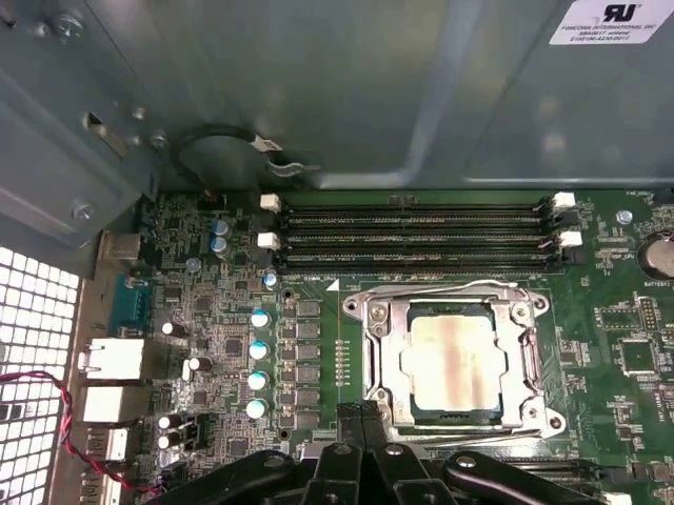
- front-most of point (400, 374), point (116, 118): Point (116, 118)
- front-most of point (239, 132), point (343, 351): Point (239, 132)
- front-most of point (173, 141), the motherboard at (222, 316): Point (173, 141)
